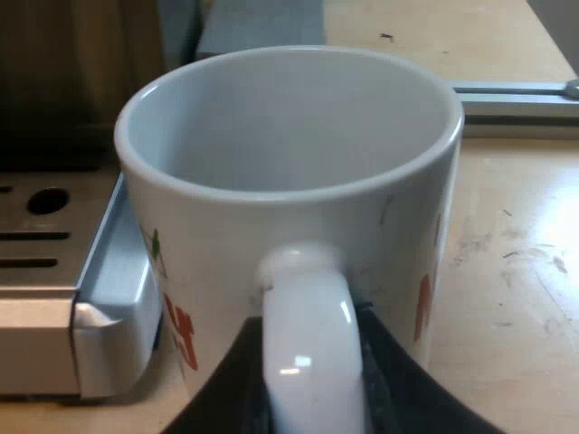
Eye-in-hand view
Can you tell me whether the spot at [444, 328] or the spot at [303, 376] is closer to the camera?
The spot at [303, 376]

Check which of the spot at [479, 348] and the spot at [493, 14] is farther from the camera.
The spot at [493, 14]

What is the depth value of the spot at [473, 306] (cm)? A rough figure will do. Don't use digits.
Twenty-nine centimetres

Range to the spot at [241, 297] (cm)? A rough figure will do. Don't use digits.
Twelve centimetres

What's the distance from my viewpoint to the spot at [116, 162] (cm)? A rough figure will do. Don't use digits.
Twenty-eight centimetres

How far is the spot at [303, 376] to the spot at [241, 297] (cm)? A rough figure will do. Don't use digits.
Four centimetres

